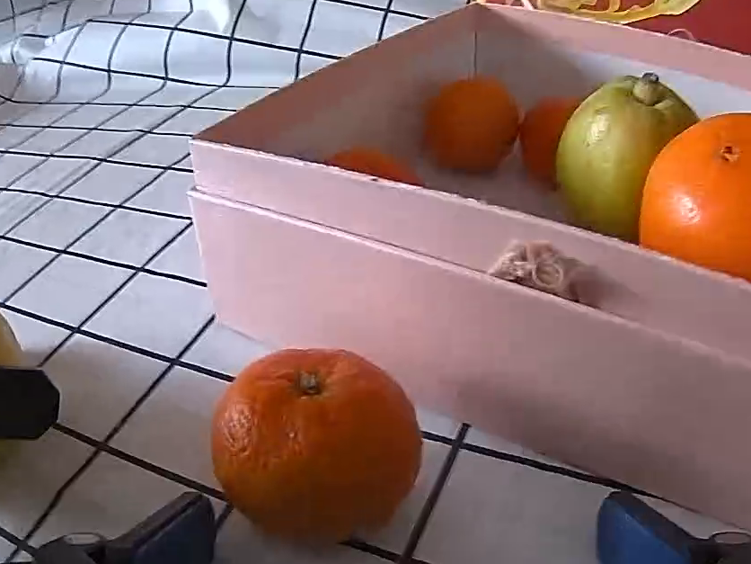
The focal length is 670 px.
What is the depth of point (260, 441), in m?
0.134
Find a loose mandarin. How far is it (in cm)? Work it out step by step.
Pixel: (317, 441)
Edges: (211, 444), (422, 449)
Size in the image = √((422 - 211)² + (449 - 444)²) = 211 px
True size ≈ 4.6 cm
Depth = focal length · true size / size in the image = 670 · 4.6 / 211 = 14.6 cm
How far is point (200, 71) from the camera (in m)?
0.408
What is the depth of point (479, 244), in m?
0.147
